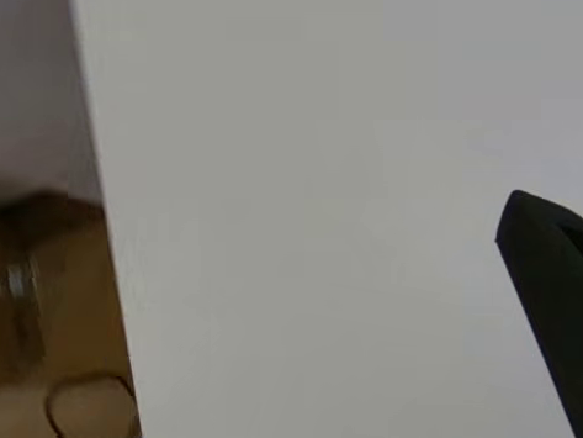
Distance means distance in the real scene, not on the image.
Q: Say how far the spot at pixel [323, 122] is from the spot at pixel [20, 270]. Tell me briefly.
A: Close to 113.2 centimeters.
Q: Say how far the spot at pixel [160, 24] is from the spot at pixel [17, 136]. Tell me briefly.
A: Close to 50.7 centimeters.
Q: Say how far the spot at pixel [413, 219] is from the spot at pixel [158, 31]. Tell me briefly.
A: Close to 24.7 centimeters.
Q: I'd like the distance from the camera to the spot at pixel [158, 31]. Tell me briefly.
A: It's 60.8 centimeters away.
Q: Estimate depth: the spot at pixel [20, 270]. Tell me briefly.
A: Close to 151.6 centimeters.
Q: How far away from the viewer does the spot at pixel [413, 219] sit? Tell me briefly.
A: The spot at pixel [413, 219] sits about 51.1 centimeters away.
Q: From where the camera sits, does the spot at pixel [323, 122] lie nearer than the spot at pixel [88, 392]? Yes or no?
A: yes
